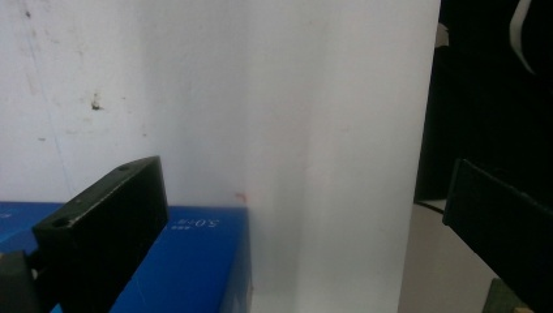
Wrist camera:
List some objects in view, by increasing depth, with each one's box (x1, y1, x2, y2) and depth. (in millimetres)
1. black fabric item: [442, 160, 553, 313]; 91 mm
2. blue box: [0, 202, 252, 313]; 173 mm
3. black fabric item: [415, 47, 553, 200]; 328 mm

